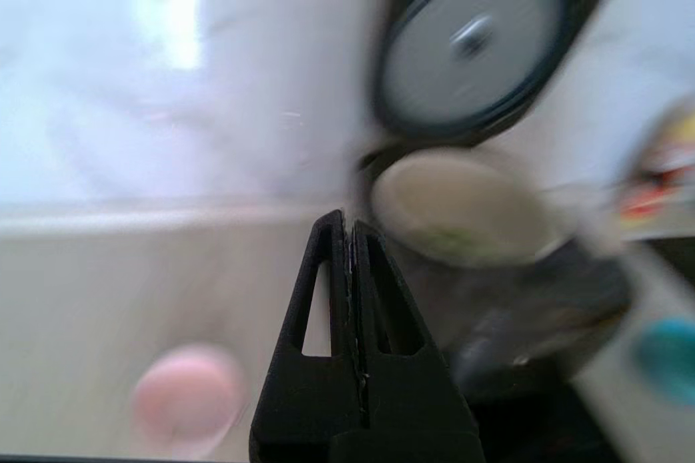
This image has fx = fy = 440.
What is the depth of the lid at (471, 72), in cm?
58.4
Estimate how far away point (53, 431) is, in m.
0.47
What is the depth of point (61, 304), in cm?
64.1
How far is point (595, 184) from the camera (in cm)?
85.7
